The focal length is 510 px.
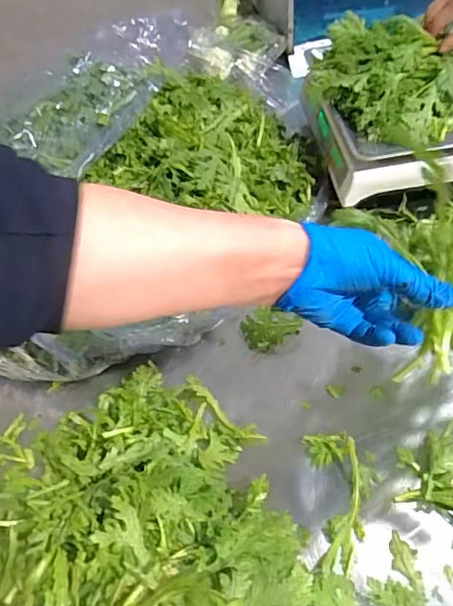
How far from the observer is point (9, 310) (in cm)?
30.1

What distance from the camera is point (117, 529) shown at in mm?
426

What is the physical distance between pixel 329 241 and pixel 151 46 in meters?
0.525

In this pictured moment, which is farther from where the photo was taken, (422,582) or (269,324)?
(269,324)

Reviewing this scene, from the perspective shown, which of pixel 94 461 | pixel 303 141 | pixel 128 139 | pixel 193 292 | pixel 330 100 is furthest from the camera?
pixel 303 141

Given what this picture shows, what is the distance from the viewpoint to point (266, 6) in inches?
44.42

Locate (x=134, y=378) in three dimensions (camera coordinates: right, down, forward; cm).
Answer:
(-10.8, 8.9, 59.9)

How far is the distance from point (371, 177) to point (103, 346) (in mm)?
438

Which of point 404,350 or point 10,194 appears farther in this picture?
point 404,350

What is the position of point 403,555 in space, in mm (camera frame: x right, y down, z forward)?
(166, 236, 457)

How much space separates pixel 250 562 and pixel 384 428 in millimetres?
218

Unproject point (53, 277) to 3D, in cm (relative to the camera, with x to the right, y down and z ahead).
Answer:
(-9.6, -1.4, 28.9)

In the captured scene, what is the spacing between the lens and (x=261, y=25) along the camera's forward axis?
107.8 centimetres

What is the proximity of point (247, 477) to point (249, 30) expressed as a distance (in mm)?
899

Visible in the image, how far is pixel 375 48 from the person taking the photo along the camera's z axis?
2.361 ft

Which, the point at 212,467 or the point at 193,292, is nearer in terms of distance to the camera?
the point at 193,292

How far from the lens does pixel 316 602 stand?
41.6 cm

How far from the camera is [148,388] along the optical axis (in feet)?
1.956

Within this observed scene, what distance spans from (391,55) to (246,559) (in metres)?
0.665

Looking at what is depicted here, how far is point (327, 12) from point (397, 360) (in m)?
0.833

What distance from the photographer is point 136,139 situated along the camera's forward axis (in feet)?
2.166

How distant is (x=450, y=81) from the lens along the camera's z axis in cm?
70.6

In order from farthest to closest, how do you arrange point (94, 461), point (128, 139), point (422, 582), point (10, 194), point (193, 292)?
point (128, 139) → point (94, 461) → point (422, 582) → point (193, 292) → point (10, 194)
